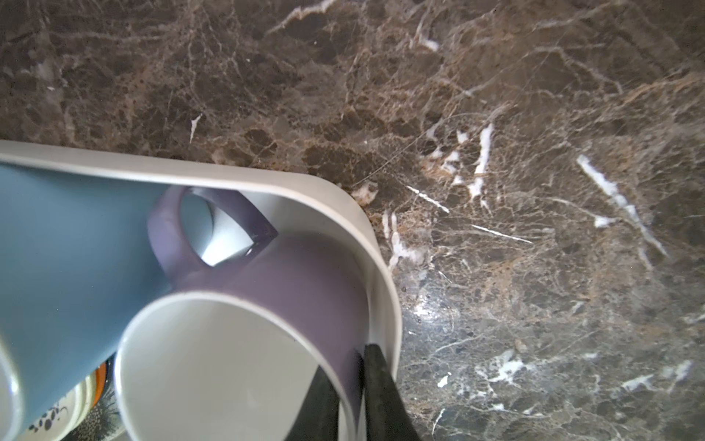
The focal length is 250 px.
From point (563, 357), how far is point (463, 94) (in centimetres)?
18.4

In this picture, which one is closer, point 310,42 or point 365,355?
point 365,355

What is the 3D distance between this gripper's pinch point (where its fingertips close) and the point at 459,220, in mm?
103

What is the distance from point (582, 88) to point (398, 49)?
0.100 metres

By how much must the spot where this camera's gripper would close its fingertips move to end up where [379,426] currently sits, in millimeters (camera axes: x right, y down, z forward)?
(8, -4, -35)

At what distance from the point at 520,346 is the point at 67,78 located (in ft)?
1.086

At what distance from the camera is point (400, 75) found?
0.135 m

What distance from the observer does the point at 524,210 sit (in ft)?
0.492

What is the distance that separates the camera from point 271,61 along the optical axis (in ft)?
0.450

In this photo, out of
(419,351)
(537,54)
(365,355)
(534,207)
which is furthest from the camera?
(419,351)

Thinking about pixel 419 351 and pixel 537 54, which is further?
pixel 419 351

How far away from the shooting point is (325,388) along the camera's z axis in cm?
7.0

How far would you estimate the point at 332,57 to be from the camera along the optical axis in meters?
0.135

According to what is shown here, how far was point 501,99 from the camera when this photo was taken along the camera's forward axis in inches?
5.32

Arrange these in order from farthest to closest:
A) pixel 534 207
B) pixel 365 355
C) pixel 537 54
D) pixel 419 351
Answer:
pixel 419 351 > pixel 534 207 > pixel 537 54 > pixel 365 355

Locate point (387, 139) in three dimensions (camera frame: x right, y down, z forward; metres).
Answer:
(0.021, -0.043, 0.144)

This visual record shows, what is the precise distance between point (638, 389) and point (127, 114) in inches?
15.16

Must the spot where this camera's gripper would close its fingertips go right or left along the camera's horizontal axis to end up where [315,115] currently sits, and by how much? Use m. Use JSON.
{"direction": "left", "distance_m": 0.020}

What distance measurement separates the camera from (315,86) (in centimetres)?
13.9

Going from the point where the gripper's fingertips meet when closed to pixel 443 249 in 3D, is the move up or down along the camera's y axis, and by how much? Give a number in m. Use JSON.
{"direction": "up", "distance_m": 0.032}

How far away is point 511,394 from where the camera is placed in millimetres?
187

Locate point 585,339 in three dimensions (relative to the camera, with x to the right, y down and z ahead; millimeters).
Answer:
(161, 78, 171)

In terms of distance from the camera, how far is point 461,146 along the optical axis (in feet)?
0.468

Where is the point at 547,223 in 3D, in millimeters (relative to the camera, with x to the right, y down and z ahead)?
(119, 3, 151)

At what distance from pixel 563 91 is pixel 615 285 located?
0.121 meters

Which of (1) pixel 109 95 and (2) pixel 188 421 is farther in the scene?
(1) pixel 109 95

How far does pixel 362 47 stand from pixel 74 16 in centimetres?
16.0
